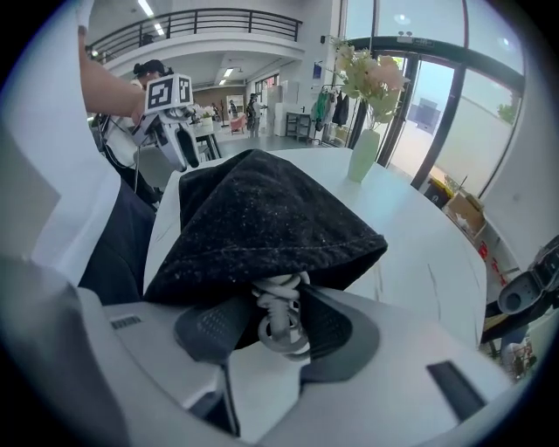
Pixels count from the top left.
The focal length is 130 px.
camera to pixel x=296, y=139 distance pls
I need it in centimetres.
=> Around 340.6 centimetres
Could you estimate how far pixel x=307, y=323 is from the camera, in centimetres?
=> Around 7.8 centimetres
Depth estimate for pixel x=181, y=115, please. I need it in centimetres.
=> Around 19.1 centimetres
